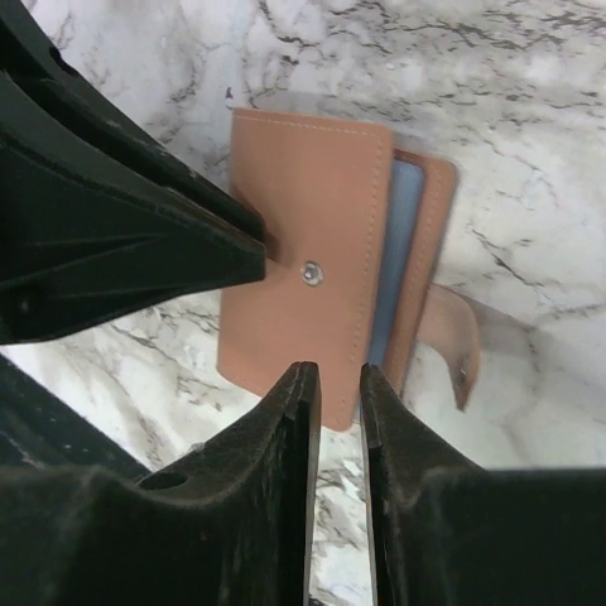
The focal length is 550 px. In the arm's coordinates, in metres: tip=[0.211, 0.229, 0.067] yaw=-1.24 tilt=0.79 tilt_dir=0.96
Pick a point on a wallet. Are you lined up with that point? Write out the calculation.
Wallet: pixel (349, 196)
Where the gripper would land, going straight down: (417, 328)
Error right in the picture ≈ -0.017 m
Error up in the picture ≈ 0.045 m
Picture right, in the arm's axes = (cos(yaw), sin(yaw)) = (cos(-1.24), sin(-1.24)) = (0.325, -0.946)
Picture up, in the arm's axes = (-sin(yaw), cos(yaw)) = (0.946, 0.325)
Move = error right × picture right + error up × picture up = -0.017 × (0.325, -0.946) + 0.045 × (0.946, 0.325) = (0.037, 0.031) m
Target = tip + move = (0.211, 0.229) + (0.037, 0.031) = (0.248, 0.260) m
Distance to move = √(0.037² + 0.031²) = 0.048 m
Lined up (within 0.02 m)? 0.048 ≥ 0.02, so no
